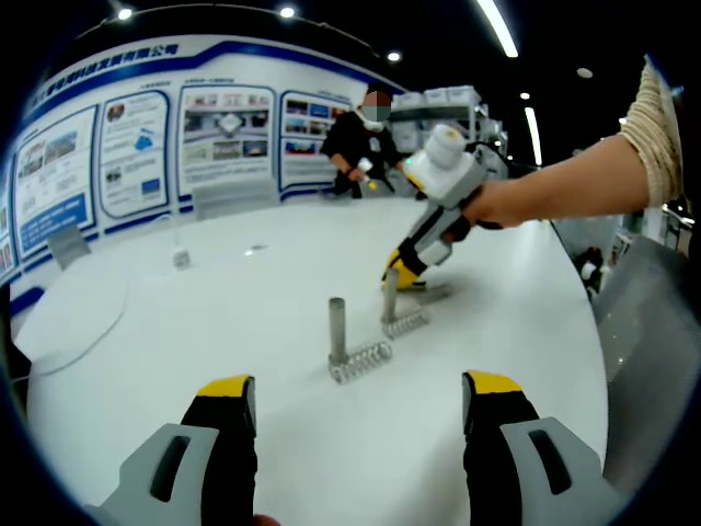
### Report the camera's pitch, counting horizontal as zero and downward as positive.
approx. 22°

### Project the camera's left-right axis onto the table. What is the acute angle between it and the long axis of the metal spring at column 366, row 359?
approx. 34°

